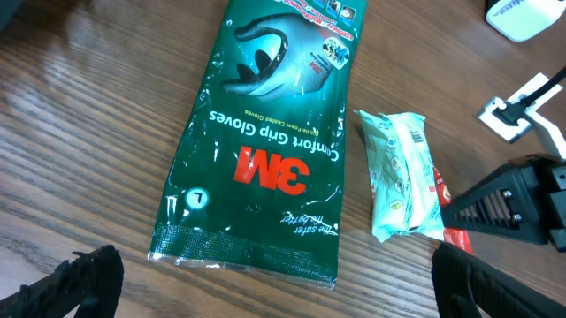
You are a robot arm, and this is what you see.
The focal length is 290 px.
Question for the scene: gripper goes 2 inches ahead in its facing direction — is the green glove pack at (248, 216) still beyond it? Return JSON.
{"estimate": true}
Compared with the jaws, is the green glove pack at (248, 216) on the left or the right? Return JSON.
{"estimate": "left"}
